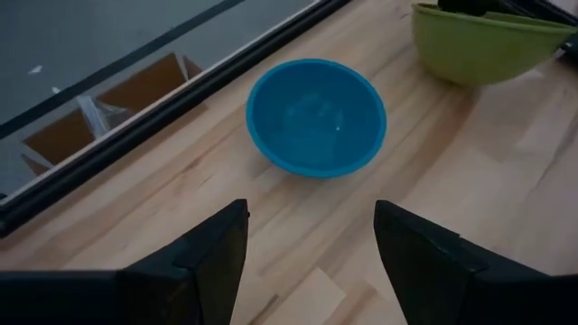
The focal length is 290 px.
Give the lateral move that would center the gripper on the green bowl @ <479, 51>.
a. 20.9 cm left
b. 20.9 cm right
b. 20.9 cm right
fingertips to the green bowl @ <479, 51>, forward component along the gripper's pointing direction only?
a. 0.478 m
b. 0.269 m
b. 0.269 m
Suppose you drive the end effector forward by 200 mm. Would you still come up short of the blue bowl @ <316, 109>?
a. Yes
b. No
a. Yes
